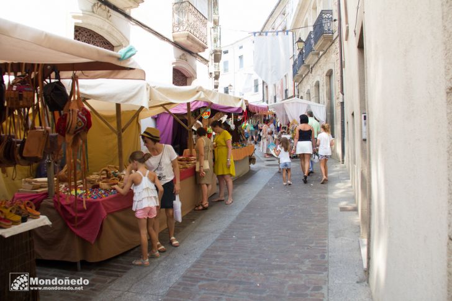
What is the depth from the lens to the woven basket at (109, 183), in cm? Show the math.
Opposite edges: (98, 184), (119, 183)
Physical size parallel to the image plane ≈ 29.5 cm
Size in pixels = √((119 - 98)² + (184 - 183)²) = 21 px
Focal length ≈ 370 px
Distance from the camera = focal length · physical size / size in pixels = 370 · 29.5 / 21 = 519.8 cm
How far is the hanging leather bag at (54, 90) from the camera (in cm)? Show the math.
Opposite edges: (55, 69), (52, 112)
Physical size parallel to the image plane ≈ 39.7 cm
Size in pixels = √((55 - 52)² + (112 - 69)²) = 43 px
Distance from the camera = focal length · physical size / size in pixels = 370 · 39.7 / 43 = 341.6 cm
